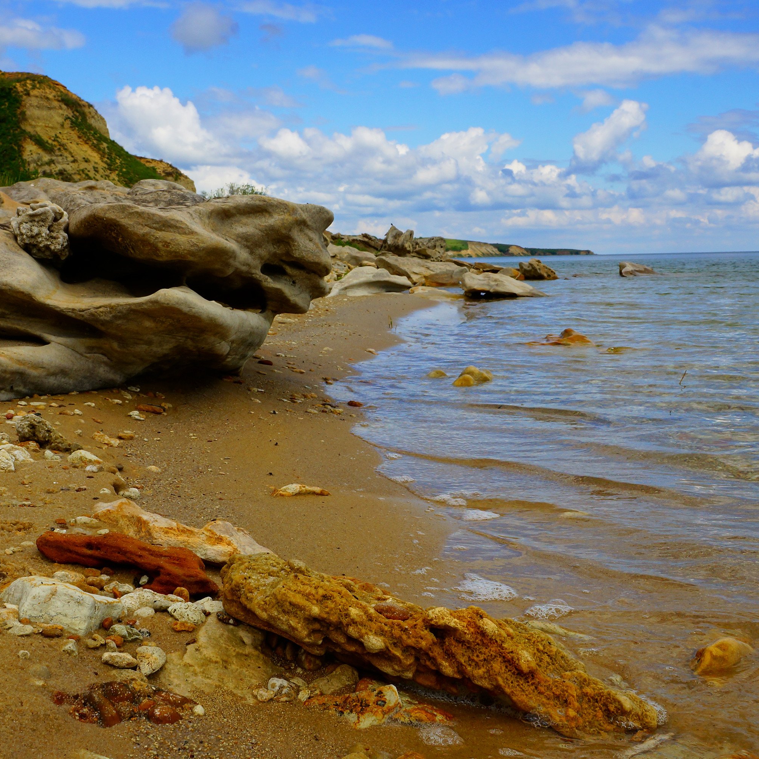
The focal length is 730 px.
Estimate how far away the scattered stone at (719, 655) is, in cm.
327.3
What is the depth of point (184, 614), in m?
2.963
